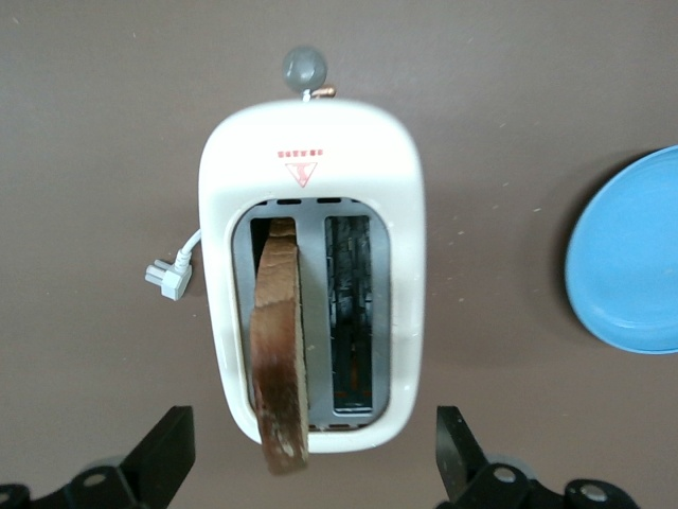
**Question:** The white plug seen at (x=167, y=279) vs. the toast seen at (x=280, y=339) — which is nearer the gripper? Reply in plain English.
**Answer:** That would be the toast.

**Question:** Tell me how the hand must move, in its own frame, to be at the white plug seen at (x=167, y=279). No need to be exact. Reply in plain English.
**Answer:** Using the gripper's own axes, the move from the fingertips to the white plug seen at (x=167, y=279) is 6 inches left, 1 inch up and 9 inches forward.

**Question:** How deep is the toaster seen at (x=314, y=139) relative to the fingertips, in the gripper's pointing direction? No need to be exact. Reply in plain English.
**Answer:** Close to 2 inches.

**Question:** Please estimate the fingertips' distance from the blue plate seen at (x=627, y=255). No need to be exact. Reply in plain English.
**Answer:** The fingertips are 14 inches from the blue plate seen at (x=627, y=255).

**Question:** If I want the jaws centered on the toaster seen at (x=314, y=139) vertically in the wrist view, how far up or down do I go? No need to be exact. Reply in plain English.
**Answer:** Approximately 5 inches up.

